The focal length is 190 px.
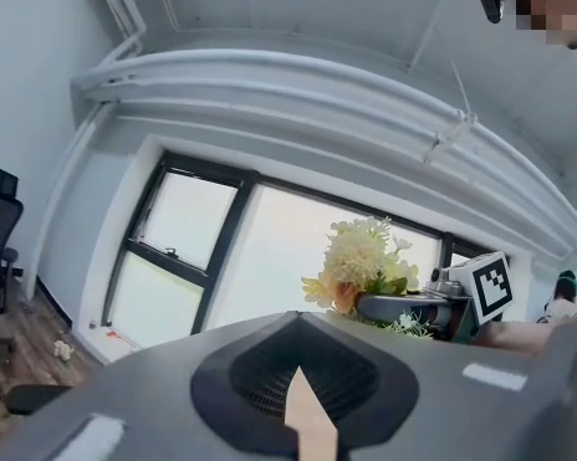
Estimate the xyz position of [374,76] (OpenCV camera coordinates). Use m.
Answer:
(0.368, -0.665, 0.619)

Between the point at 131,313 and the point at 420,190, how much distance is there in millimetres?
2440

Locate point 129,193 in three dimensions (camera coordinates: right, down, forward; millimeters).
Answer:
(-1303, -294, 1274)

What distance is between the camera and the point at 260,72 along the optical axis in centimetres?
74.6

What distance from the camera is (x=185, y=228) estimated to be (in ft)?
4.73

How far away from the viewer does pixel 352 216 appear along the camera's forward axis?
55.48 inches

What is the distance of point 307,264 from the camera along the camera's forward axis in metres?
1.35

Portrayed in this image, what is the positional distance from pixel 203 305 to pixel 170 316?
0.35 meters

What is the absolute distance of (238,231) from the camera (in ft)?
4.55

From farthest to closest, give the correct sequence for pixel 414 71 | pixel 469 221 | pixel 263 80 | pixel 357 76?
pixel 414 71 → pixel 469 221 → pixel 263 80 → pixel 357 76

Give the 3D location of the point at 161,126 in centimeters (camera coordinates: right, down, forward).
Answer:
(-106.2, -85.2, 126.5)

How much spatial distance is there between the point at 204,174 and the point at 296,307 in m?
1.27

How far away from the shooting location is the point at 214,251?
1.30 meters

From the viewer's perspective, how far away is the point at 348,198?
1.34 meters

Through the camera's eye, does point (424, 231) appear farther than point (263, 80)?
Yes

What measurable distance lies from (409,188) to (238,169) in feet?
4.16

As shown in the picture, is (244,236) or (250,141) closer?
(250,141)

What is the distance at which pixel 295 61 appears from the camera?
2.147 ft

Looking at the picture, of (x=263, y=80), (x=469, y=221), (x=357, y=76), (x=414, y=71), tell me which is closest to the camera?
(x=357, y=76)

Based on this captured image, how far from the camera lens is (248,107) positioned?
100.8cm

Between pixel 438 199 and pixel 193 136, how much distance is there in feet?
5.89

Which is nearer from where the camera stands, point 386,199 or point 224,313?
point 386,199

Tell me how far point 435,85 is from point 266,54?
1.65 m
